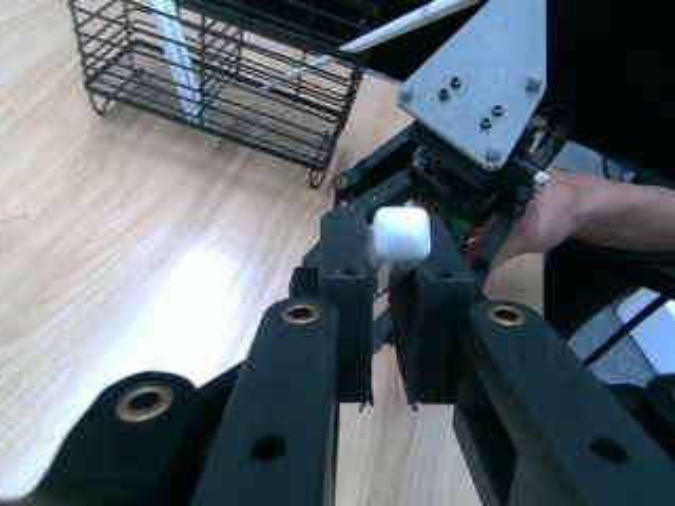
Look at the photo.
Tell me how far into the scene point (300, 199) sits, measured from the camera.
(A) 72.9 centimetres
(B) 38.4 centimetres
(B)
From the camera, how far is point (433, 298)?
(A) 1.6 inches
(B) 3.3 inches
(B)
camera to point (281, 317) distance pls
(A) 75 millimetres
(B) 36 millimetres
(A)
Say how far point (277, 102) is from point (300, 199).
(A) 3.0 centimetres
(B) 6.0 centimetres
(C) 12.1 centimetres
(C)
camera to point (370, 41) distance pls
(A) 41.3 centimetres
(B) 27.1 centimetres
(B)
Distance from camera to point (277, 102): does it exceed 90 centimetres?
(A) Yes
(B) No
(B)
